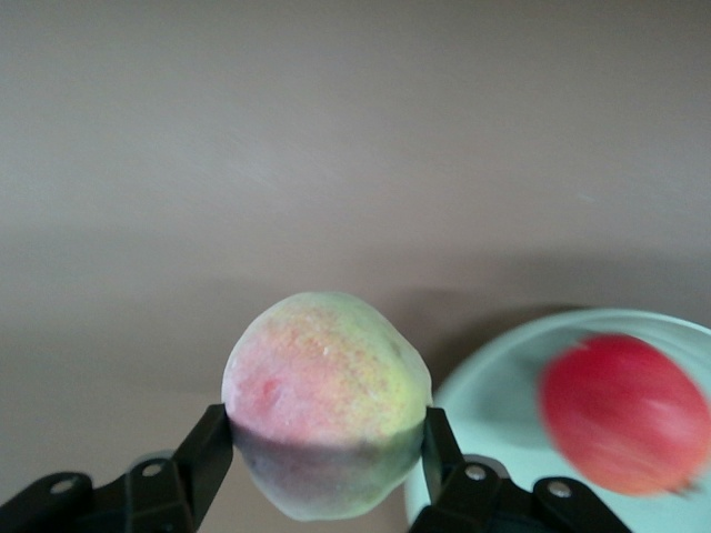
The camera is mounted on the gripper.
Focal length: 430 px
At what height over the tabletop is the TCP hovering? Approximately 0.122 m
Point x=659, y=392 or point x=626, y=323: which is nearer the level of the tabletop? Point x=626, y=323
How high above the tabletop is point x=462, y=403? Approximately 0.019 m
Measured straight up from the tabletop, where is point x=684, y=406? Approximately 0.077 m
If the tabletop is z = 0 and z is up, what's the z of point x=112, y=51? Approximately 0.000 m
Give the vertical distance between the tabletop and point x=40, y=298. Approximately 0.000 m
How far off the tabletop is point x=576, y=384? Approximately 0.055 m
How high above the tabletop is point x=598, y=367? Approximately 0.058 m
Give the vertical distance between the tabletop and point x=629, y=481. Approximately 0.072 m
